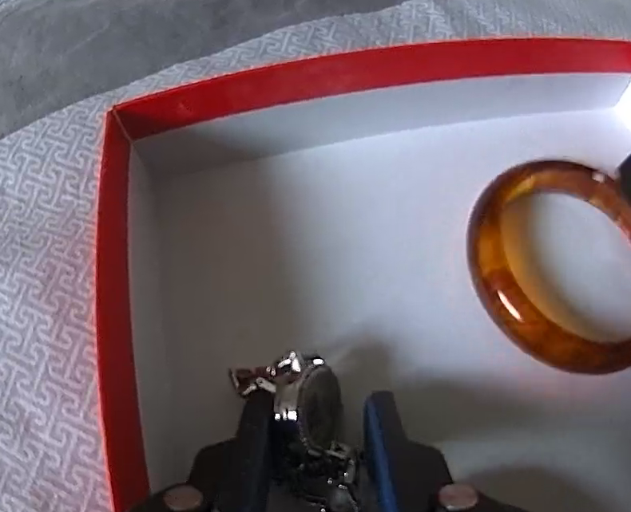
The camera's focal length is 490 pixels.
So how far away from us is the surface at (275, 183) in this picture?
A: 155 millimeters
B: 71 millimeters
C: 228 millimeters
D: 105 millimeters
A
Less than 300 millimeters from the camera: is that where the surface at (536, 285) is?
A: Yes
B: No
A
Verify: the surface at (336, 254) has smaller depth from the camera than the surface at (140, 417).
A: Yes
B: No
B
Which is farther away in this picture, the surface at (398, 98) or the surface at (156, 7)?
A: the surface at (156, 7)
B: the surface at (398, 98)
A
